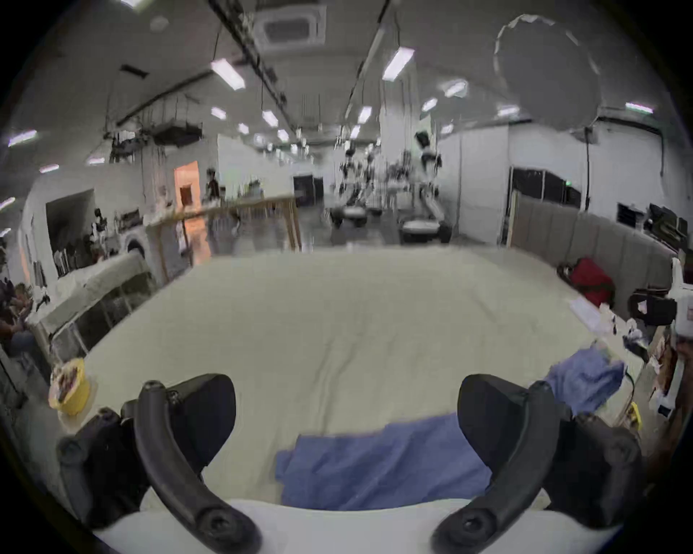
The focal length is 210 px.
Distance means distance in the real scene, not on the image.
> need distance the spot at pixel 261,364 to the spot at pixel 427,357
0.346 m or so.
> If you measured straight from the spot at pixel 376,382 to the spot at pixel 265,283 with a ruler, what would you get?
About 0.567 m apart.
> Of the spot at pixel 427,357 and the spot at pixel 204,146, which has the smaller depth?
The spot at pixel 427,357 is the nearer one.
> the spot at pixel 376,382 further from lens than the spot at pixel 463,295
No
